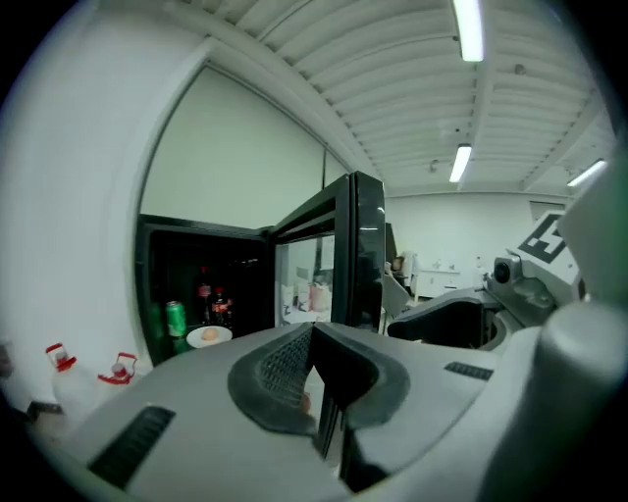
The surface at <276, 116> or the plate seen at <208, 335>: which one is nearer the camera? the plate seen at <208, 335>
What depth would a depth sensor at the camera report for the surface at <446, 287>? 9.0 feet
the surface at <212, 126> further from lens than the surface at <302, 172> no
What is the direct line distance between the surface at <212, 126> and the plate seen at <208, 335>? 4.6 feet
distance the surface at <302, 172> and the surface at <213, 198> 3.6 feet
In this picture, how far from the camera is the surface at <336, 177>? 7.5 feet
At what distance from the camera does the surface at <213, 198> appear? 3.0 feet
